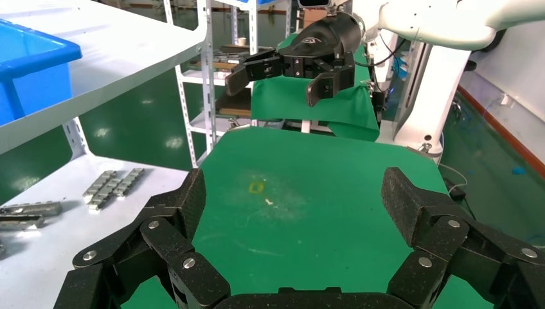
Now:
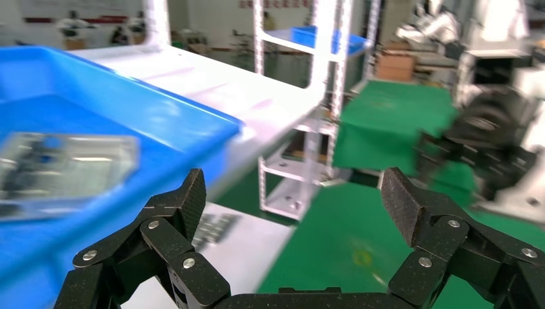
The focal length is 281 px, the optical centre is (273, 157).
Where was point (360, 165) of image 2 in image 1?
[280, 116]
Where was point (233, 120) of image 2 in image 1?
[69, 44]
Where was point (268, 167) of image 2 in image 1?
[194, 126]
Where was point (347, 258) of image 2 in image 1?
[242, 188]
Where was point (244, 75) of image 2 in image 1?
[125, 18]
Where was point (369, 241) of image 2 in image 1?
[265, 173]
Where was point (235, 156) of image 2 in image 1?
[87, 86]
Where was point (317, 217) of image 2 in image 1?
[219, 158]
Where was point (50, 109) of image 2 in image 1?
out of view
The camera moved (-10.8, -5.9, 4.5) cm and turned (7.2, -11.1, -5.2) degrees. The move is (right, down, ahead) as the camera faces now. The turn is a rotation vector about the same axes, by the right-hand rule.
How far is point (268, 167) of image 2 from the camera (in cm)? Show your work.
Same point in image 1: (194, 126)
Lens distortion: small
With the camera's turn undone = (194, 126) rotated by (-7.2, 11.1, 5.2) degrees = (252, 158)
Shift in x = 252 − 268 = -16 px
Pixels from centre = 252 − 273 = -21 px
Depth = (focal length × move right − pixels from centre × move ahead) ÷ shift = (281 × (-10.8) − (-21) × 4.5) ÷ (-16) = (-3034.8 − (-94.5)) ÷ (-16) = -2940.3 ÷ (-16) = 183.8 cm
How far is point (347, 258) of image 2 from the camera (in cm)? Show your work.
Same point in image 1: (242, 188)
Lens distortion: small
With the camera's turn undone = (242, 188) rotated by (-7.2, 11.1, 5.2) degrees = (292, 224)
Shift in x = 292 − 347 = -55 px
Pixels from centre = 292 − 273 = 19 px
Depth = (focal length × move right − pixels from centre × move ahead) ÷ shift = (281 × (-10.8) − 19 × 4.5) ÷ (-55) = (-3034.8 − 85.5) ÷ (-55) = -3120.3 ÷ (-55) = 56.7 cm
